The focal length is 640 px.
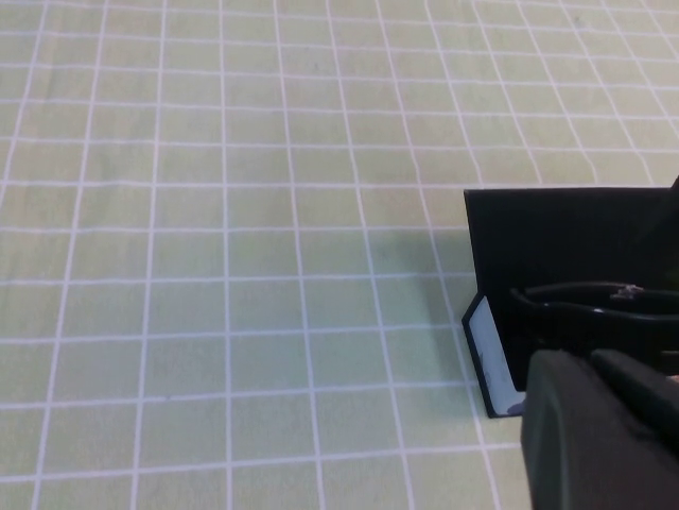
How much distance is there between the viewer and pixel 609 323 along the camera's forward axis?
1.199ft

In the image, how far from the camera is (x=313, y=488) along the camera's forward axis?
13.51 inches

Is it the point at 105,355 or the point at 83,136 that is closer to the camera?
the point at 105,355

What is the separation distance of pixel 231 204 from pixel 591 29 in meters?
0.406

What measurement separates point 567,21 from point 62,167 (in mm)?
477

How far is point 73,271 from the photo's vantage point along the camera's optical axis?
15.79 inches

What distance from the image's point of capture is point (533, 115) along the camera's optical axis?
53.8 cm

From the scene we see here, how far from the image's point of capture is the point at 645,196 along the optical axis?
40.7 centimetres

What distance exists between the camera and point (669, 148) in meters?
0.535

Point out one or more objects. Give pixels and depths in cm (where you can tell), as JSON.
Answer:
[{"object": "case", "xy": [562, 234], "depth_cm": 38.5}, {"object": "glasses", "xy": [578, 308]}]

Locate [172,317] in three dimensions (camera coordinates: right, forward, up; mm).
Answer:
(-99, 391, -33)

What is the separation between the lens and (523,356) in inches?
14.15

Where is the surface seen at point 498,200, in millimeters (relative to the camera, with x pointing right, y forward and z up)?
(99, 392, 39)

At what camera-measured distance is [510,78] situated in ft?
1.846

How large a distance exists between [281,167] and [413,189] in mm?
99

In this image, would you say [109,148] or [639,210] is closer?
[639,210]

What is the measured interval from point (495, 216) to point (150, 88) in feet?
0.946

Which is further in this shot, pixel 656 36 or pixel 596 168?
pixel 656 36
